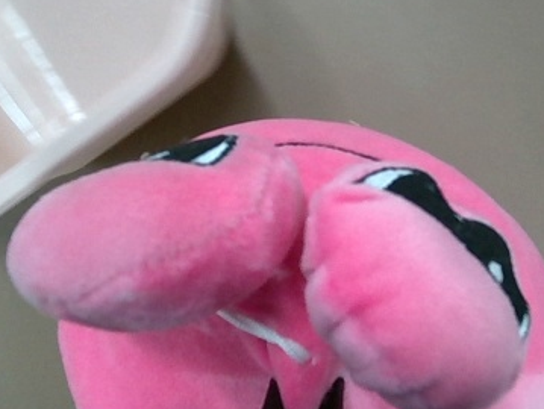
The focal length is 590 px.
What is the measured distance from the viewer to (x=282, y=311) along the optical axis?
0.508 ft

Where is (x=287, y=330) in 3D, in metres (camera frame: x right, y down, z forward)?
(0.004, 0.033, 0.153)

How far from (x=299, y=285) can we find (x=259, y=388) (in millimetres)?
30

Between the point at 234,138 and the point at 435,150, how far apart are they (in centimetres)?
27.8

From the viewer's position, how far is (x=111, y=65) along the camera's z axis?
1.472 feet

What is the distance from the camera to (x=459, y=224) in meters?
0.147

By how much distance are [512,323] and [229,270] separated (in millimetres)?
66

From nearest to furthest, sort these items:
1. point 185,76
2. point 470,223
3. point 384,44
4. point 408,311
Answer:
point 408,311 → point 470,223 → point 185,76 → point 384,44

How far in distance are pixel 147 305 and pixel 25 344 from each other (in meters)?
0.399

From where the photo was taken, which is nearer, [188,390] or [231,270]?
[231,270]

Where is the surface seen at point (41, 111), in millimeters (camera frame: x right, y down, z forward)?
(-170, -70, 461)

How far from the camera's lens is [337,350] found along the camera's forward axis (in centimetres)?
12.9

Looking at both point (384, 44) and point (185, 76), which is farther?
point (384, 44)

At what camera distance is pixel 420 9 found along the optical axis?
1.326 feet

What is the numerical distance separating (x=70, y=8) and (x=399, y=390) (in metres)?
0.415

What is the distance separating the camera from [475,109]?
407 mm

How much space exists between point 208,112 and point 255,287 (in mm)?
310

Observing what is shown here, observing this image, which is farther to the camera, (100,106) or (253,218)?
(100,106)

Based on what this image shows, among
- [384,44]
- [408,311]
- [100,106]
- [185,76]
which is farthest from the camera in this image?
[384,44]

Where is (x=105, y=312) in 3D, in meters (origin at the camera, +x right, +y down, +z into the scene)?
(-0.037, 0.024, 0.136)

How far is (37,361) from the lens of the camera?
48.9 cm

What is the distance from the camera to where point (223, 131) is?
0.224 metres

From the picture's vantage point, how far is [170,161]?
0.524 ft
